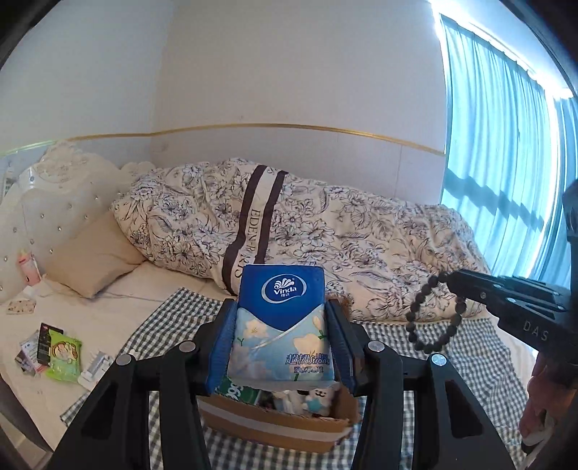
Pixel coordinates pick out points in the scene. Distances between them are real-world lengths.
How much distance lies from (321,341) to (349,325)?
1.8 centimetres

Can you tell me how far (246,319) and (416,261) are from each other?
0.769 m

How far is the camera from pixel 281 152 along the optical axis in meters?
1.254

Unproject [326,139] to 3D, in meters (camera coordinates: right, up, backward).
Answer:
(0.270, 0.641, -1.180)

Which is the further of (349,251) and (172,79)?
(172,79)

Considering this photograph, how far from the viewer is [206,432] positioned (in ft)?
0.892

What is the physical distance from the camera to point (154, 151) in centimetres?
139.2

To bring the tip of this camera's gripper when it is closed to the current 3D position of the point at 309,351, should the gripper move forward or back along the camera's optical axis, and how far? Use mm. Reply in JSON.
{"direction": "back", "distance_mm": 31}

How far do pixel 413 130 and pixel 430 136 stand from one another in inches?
5.21

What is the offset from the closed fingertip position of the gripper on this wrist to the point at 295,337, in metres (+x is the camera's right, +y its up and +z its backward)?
(0.008, -0.009, 0.027)

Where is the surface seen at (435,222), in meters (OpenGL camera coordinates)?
(0.637, 0.104, -0.750)

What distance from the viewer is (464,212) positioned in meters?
1.205

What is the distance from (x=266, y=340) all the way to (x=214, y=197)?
0.845m

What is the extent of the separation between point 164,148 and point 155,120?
27.0 centimetres

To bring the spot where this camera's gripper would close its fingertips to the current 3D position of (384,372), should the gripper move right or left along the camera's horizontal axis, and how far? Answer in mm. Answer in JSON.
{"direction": "right", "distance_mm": 37}

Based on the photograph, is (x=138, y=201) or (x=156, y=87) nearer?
(x=138, y=201)

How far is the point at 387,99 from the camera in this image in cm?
100.6

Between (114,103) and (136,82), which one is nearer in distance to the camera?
(114,103)

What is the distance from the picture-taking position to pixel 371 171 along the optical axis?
1197mm

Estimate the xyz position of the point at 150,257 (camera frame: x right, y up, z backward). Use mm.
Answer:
(-504, -38, -759)

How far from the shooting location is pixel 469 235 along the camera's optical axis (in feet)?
2.511

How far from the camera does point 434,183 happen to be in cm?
113.2

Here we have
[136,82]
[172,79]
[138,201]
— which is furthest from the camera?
[172,79]

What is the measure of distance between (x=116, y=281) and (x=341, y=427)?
81.9 centimetres

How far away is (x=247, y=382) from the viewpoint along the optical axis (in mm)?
96

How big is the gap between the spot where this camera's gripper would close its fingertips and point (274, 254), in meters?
0.631

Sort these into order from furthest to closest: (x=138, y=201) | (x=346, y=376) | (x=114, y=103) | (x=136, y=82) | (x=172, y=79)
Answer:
(x=172, y=79), (x=136, y=82), (x=114, y=103), (x=138, y=201), (x=346, y=376)
